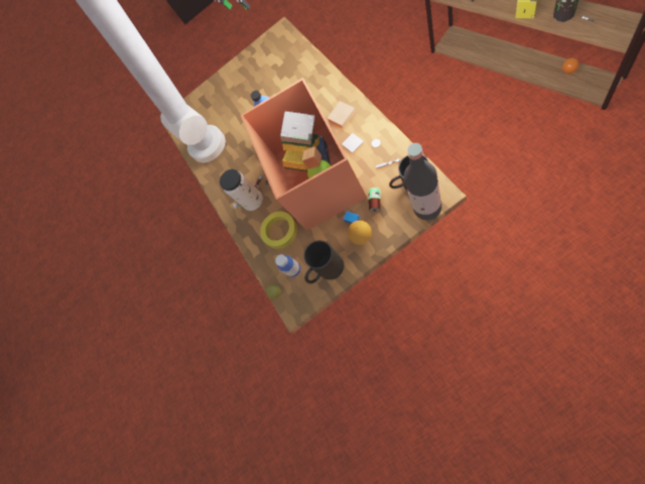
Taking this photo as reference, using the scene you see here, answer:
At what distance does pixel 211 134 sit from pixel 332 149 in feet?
1.403

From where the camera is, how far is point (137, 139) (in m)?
2.545

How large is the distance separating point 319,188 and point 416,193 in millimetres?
245

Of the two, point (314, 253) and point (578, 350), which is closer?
point (314, 253)

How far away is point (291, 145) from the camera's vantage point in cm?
120.7

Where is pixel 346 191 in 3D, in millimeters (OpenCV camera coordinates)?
(64, -137, 1149)

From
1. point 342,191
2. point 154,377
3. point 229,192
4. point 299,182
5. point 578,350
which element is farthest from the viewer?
point 154,377

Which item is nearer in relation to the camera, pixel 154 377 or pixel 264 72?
pixel 264 72

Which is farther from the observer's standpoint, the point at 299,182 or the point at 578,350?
the point at 578,350

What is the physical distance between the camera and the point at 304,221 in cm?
120.0

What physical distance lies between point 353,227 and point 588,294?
38.74 inches

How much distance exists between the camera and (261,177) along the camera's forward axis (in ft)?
4.447

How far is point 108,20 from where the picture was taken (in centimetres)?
99.9

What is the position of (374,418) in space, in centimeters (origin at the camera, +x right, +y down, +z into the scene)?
(19.7, 67.2, 162.2)

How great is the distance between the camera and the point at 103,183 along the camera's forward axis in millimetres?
2514

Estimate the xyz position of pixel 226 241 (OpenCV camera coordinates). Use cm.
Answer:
(-47.4, -0.2, 210.3)

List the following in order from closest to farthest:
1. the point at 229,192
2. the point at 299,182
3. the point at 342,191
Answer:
the point at 342,191 → the point at 229,192 → the point at 299,182

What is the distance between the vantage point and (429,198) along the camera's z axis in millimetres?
1026

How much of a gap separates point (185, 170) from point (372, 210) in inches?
58.54

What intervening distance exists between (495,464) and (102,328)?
187.6 centimetres

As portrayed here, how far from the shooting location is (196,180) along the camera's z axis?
2294mm

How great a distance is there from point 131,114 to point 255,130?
5.783ft

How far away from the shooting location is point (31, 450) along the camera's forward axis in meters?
2.057
